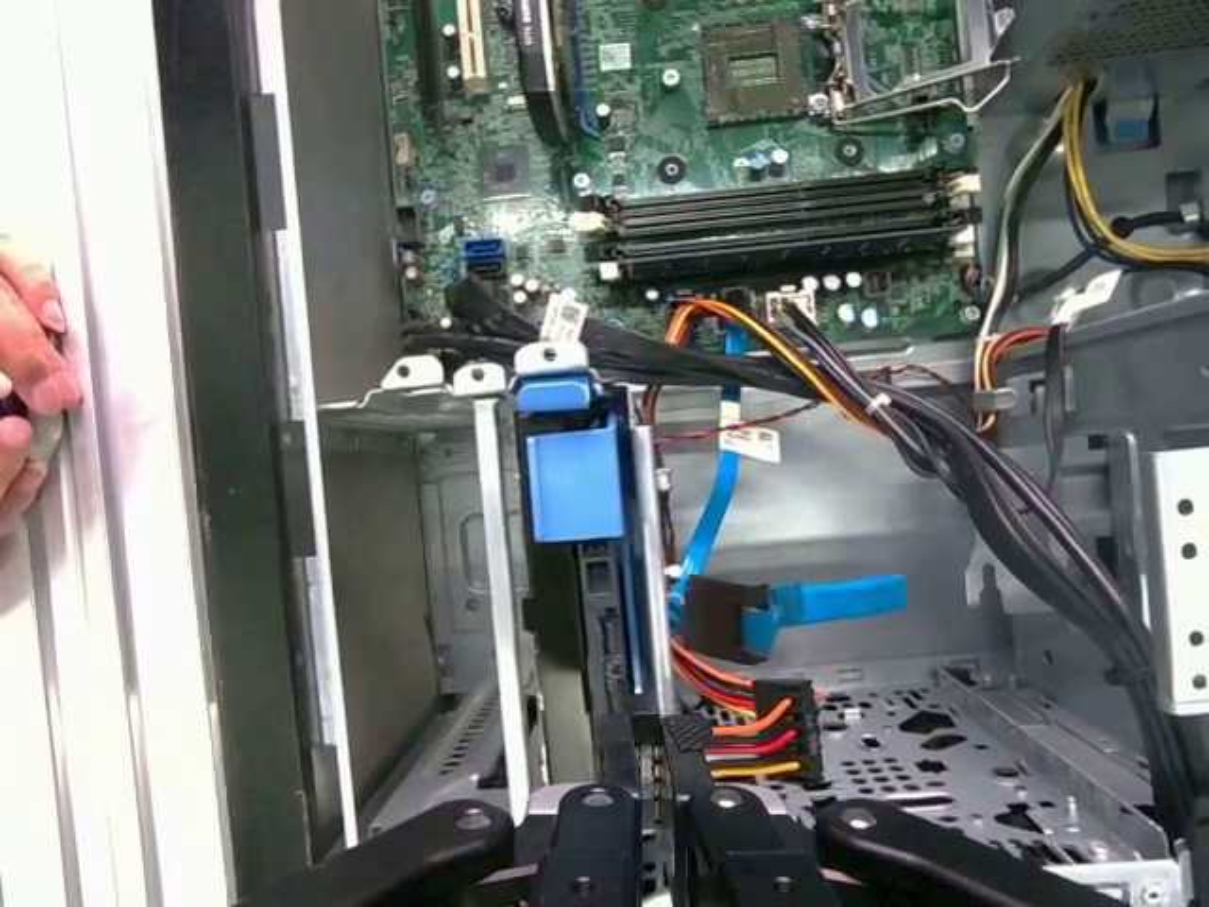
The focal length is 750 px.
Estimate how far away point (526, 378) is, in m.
0.18
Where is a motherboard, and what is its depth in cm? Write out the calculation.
Location: (639, 155)
Endpoints: (395, 171), (973, 171)
Size in pixels = 973 - 395 = 578 px
Physical size ≈ 24.1 cm
Distance from the camera = focal length × physical size / size in pixels = 750 × 24.1 / 578 = 31.3 cm
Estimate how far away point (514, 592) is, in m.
0.19
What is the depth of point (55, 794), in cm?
35.7
